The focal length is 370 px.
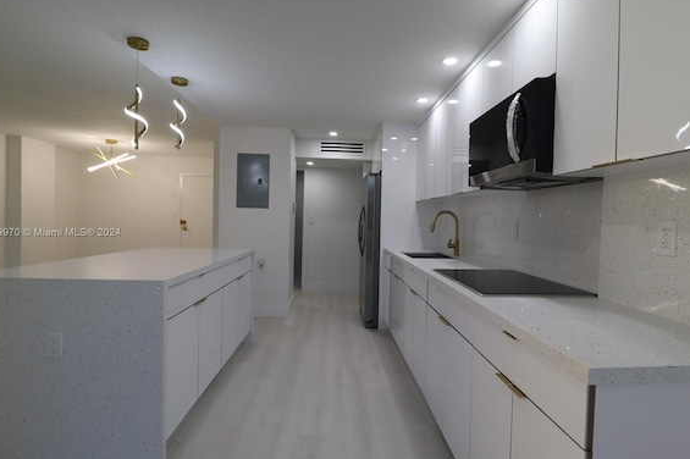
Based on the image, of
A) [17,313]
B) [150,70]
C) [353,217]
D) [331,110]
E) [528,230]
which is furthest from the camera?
[353,217]

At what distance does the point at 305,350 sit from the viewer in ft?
11.1

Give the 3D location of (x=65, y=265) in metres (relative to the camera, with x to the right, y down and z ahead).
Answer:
(-1.55, 0.20, 2.08)

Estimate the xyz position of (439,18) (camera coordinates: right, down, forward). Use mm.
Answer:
(510, -1139, 1991)

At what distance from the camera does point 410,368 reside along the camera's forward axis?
8.86 ft

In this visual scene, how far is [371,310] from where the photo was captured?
163 inches

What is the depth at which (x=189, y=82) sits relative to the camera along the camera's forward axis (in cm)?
307

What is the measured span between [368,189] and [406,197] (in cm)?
45

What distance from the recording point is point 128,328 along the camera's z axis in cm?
171

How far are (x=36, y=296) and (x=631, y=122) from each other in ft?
7.93

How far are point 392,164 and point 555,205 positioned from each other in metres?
2.33

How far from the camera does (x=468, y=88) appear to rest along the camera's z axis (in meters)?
2.53

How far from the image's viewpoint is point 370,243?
418cm

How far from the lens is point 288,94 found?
3278 mm

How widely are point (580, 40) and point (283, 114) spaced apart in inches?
120

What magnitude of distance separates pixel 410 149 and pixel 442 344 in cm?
263

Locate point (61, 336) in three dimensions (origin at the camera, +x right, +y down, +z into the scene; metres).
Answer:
(-1.28, 0.49, 1.71)

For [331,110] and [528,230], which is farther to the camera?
[331,110]

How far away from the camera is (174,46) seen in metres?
2.43

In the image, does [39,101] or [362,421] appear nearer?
[362,421]

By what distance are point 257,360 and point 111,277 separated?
1.69m

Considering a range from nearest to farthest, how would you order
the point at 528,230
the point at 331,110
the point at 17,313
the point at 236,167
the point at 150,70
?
the point at 17,313, the point at 528,230, the point at 150,70, the point at 331,110, the point at 236,167
